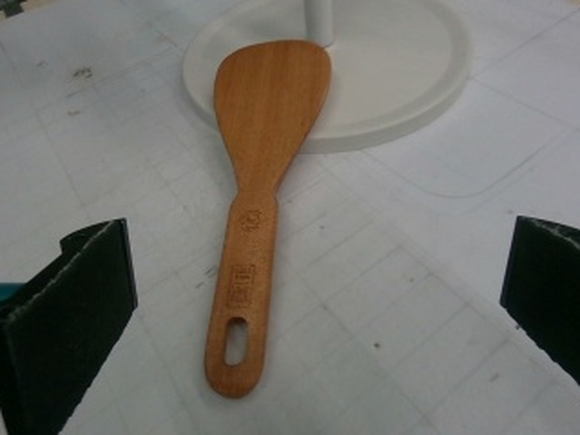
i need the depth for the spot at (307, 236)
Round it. approx. 8 inches
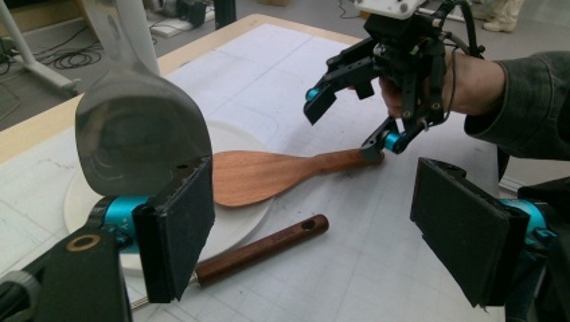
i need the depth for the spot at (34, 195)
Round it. approx. 11 inches
